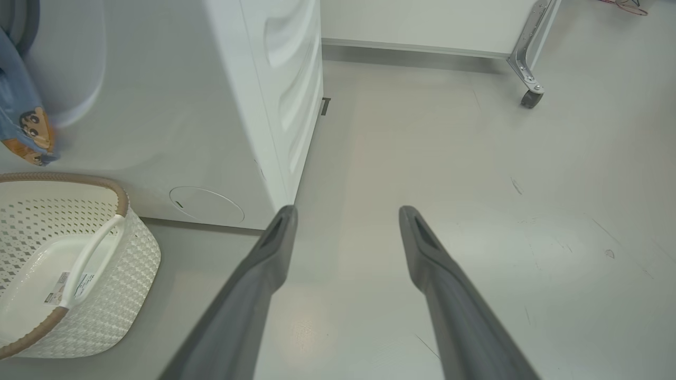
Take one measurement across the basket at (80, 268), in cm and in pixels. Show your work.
Physical size ≈ 23.1 cm
Edge pixels: (80, 175), (80, 356)
Apparent size = 356 − 175 = 181 px
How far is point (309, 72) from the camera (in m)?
0.49
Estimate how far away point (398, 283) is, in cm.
40.1
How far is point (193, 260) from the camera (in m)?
0.42
